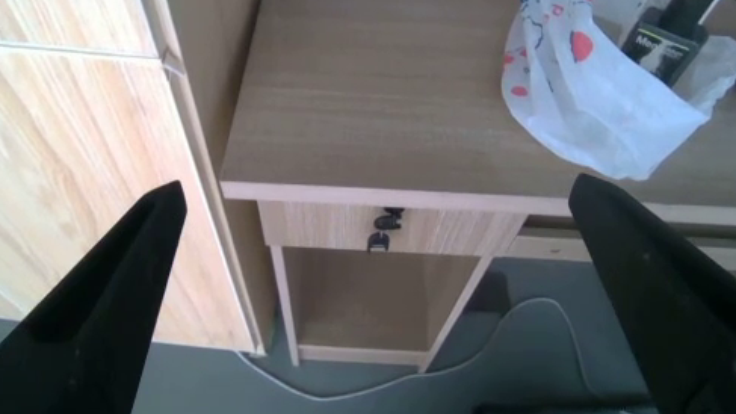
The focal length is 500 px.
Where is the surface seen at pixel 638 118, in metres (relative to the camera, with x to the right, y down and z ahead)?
(0.228, -0.075, 0.451)

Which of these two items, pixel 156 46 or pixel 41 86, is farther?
pixel 41 86

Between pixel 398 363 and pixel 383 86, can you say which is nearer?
pixel 383 86

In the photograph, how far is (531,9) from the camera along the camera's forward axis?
21.26 inches

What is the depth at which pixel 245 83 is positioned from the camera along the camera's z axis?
54.1cm

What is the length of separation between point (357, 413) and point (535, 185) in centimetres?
70.3

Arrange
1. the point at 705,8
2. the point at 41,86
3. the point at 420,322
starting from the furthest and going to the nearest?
the point at 420,322 → the point at 705,8 → the point at 41,86

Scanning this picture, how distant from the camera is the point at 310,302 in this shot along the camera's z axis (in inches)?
39.64

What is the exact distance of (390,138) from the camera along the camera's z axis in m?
0.511

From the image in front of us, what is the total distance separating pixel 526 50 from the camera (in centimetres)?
52.2

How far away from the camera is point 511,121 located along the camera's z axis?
0.538 metres

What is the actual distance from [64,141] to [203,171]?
0.138 m

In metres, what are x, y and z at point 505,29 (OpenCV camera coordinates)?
(0.164, -0.214, 0.631)

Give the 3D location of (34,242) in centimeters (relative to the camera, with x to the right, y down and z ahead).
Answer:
(-46.3, 4.9, 66.5)

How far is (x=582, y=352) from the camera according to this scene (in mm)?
1126

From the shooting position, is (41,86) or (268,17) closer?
(41,86)

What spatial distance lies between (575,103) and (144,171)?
43.0 centimetres

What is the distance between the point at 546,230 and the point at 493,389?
603 mm

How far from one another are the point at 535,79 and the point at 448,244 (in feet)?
0.641

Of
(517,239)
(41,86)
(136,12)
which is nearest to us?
(136,12)

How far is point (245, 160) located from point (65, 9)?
0.623 feet

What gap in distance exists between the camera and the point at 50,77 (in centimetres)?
41.6

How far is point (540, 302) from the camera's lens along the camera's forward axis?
1.188m
